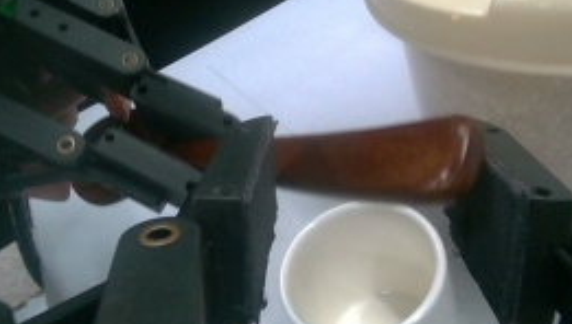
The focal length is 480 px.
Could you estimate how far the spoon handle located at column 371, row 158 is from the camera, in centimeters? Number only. 9.2
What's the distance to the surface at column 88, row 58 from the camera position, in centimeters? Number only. 15.0
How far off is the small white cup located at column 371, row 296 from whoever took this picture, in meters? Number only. 0.233
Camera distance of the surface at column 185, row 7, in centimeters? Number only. 124.6
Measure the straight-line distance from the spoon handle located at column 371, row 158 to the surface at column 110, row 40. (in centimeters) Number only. 10.0
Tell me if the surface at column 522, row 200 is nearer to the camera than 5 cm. no
